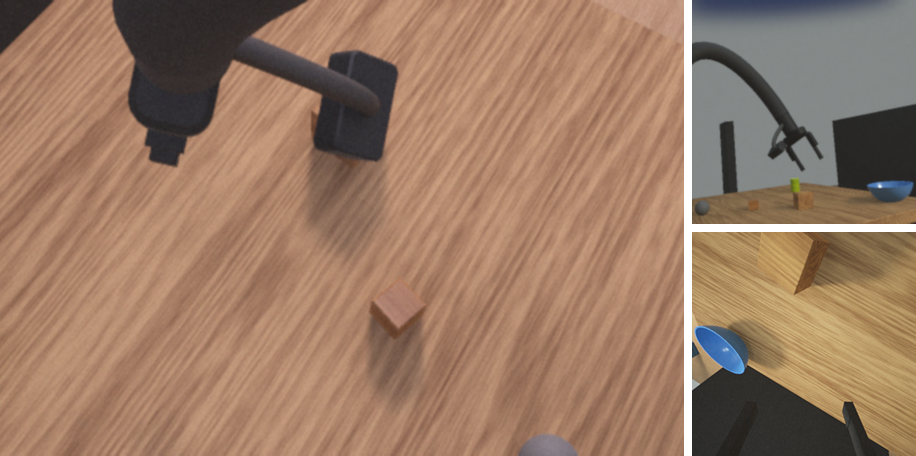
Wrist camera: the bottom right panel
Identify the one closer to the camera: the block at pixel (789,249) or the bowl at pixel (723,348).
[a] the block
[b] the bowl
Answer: a
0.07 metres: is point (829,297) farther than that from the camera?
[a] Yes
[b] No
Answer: a
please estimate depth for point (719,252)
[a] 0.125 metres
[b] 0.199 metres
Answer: b
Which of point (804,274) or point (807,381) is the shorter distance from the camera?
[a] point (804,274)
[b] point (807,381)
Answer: a
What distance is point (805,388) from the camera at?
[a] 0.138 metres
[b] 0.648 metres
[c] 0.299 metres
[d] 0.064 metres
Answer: c
